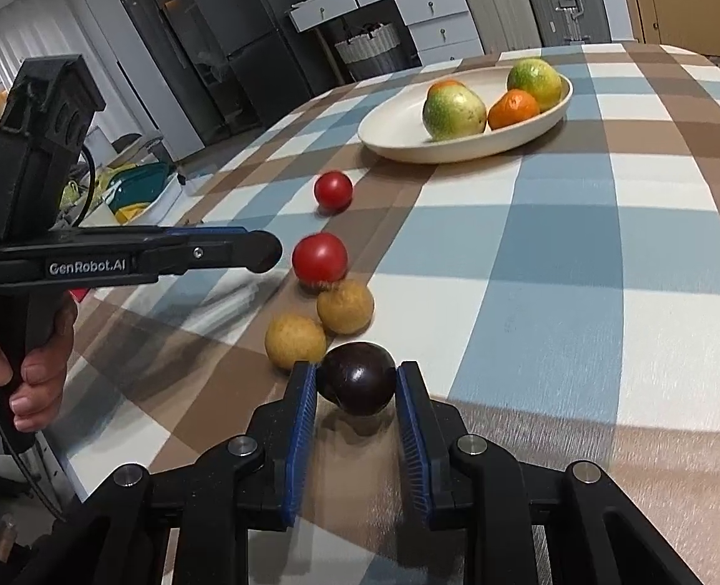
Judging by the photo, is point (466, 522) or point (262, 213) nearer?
point (466, 522)

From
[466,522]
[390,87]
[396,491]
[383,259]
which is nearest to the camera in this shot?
[466,522]

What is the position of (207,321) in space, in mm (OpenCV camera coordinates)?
(-103, 20, 244)

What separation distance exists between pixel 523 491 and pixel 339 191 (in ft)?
0.79

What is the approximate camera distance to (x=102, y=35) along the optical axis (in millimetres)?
2284

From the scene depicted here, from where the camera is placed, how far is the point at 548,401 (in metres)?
0.12

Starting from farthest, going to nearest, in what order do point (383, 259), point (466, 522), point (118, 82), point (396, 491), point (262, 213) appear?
point (118, 82) > point (262, 213) > point (383, 259) > point (396, 491) > point (466, 522)

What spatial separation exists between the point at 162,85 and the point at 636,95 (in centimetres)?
340.4

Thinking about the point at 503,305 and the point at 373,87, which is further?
the point at 373,87

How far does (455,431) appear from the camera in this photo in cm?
8.4

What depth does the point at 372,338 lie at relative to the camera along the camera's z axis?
179 millimetres

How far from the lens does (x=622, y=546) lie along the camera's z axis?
0.05 meters

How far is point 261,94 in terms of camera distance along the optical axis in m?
2.23

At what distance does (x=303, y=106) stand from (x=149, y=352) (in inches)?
21.68

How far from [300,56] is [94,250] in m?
2.31

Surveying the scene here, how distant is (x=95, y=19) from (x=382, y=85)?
358.4 cm

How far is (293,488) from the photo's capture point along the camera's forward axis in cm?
7.0

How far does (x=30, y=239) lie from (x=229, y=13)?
2.49 m

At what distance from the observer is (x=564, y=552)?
0.173ft

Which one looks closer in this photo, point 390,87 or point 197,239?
point 197,239

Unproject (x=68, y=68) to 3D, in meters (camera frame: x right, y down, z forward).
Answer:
(-0.124, -0.095, 0.106)

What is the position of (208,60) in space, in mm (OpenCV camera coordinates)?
(-1117, -1704, 2281)

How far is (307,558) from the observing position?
0.365ft
